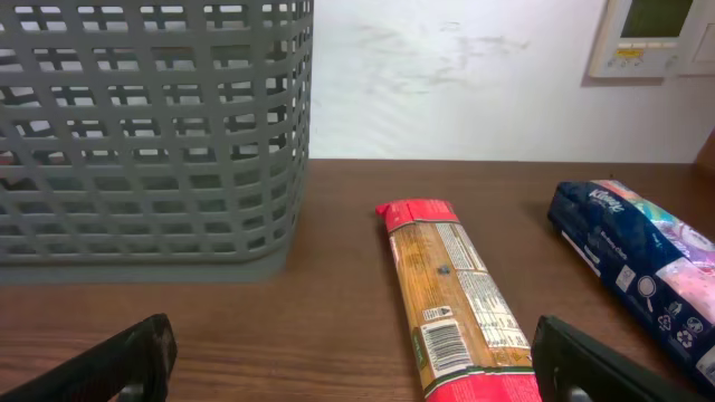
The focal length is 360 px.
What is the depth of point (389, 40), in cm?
53.6
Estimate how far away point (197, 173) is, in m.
0.275
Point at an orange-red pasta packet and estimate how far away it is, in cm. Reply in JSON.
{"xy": [458, 296], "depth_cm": 29.7}
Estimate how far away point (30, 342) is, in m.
0.297
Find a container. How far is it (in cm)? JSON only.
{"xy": [145, 133], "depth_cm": 25.9}
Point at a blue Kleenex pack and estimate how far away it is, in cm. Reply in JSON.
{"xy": [642, 262], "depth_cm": 31.1}
